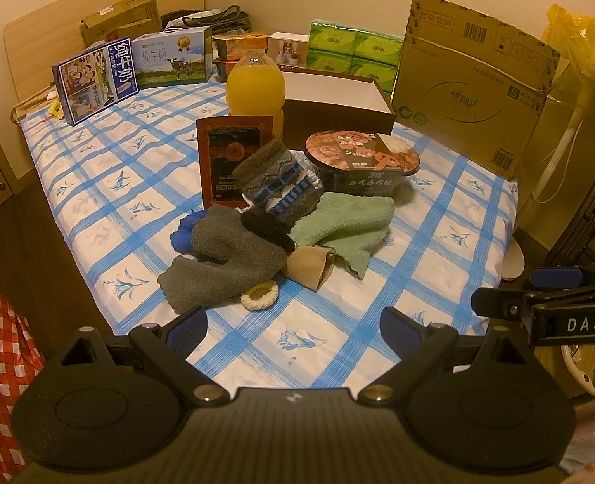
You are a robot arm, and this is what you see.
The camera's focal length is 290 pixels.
Q: What's the camera-distance offset of pixel 134,290 beyond pixel 102,348? Give it in centimeters.
A: roughly 28.3 cm
Q: What's the camera-distance offset of pixel 486,185 beyond pixel 97,201? Give it in centimeters.
A: roughly 14.3 cm
Q: How far away does pixel 413,3 sit from the point where this was shot? Give it in centimeters.
A: roughly 49.4 cm
Q: Which of pixel 423,210 or pixel 353,28 is the shorter distance from the camera?
A: pixel 423,210
Q: Please determine how far apart pixel 102,348 and pixel 97,201 are. Give it in centimeters.
A: roughly 51.5 cm
